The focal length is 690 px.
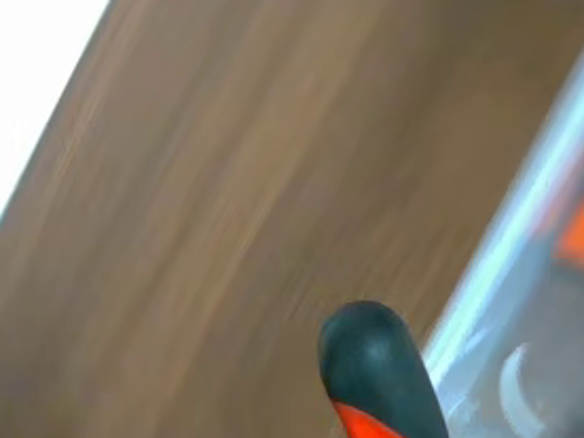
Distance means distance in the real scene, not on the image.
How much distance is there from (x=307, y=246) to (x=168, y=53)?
0.13 m

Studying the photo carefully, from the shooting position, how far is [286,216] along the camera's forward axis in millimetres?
354

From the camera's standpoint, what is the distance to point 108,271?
1.315 ft

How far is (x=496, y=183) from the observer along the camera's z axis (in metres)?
0.31

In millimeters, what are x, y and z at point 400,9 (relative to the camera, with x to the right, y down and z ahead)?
(53, -102, 333)

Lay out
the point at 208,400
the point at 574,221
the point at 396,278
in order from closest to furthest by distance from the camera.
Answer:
1. the point at 574,221
2. the point at 396,278
3. the point at 208,400

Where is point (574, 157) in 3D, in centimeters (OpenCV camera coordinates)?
(12.5, -2.8, 29.0)

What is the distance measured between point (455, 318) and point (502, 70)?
0.12m

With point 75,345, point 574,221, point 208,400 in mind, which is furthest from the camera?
point 75,345

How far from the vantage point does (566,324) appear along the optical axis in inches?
11.30

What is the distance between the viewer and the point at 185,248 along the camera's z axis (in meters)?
0.38

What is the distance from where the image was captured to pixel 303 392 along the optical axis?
0.34m

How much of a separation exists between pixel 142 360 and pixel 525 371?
20.5 cm

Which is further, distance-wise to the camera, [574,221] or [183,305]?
[183,305]

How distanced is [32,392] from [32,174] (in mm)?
124

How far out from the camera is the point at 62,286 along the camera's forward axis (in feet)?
1.36

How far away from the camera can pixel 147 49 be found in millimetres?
399

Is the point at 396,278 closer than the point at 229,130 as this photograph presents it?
Yes

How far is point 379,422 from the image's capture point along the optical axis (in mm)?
77

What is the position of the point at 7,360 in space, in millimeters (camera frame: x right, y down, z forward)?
(-160, 82, 429)

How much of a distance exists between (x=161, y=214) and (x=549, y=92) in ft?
0.69

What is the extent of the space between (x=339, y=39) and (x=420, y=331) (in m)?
0.15
